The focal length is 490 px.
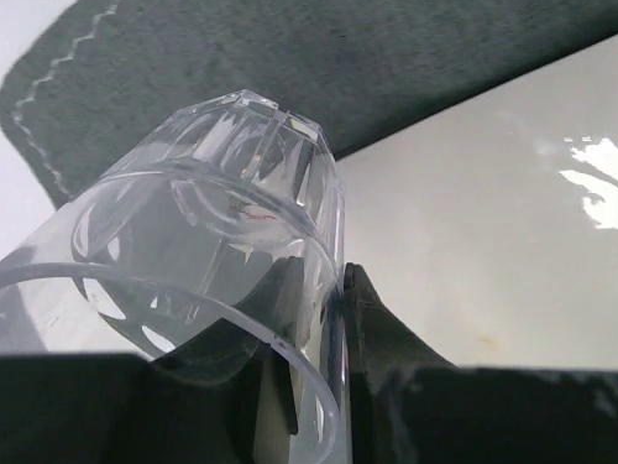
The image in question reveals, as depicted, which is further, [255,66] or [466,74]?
[255,66]

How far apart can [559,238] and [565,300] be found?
0.108 feet

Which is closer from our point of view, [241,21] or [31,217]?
[241,21]

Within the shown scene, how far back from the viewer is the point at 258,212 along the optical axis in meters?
0.128

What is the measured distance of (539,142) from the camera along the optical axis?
199 millimetres

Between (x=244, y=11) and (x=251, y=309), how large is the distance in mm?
188

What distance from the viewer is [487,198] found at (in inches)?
8.64

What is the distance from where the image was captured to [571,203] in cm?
20.5

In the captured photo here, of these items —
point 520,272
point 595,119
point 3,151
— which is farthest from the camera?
point 3,151

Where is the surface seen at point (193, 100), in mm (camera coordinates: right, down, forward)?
(-64, -73, 270)

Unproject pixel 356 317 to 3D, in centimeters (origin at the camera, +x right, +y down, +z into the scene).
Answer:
(1.0, 1.7, 9.7)

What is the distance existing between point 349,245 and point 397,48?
3.99 inches

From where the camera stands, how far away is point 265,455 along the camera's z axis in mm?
75

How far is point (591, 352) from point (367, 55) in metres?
0.181

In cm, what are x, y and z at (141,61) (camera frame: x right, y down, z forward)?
(-9.4, -9.6, 27.4)

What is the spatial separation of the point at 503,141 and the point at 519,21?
1.98 inches

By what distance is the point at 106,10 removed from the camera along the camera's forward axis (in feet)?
0.884

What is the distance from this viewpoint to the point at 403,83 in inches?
8.71

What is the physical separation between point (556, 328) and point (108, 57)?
0.285 metres

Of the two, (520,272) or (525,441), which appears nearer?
(525,441)

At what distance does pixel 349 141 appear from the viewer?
24.5 cm

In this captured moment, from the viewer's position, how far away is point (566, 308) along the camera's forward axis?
8.92 inches

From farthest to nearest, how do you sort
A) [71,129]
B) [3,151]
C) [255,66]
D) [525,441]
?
[3,151] → [71,129] → [255,66] → [525,441]
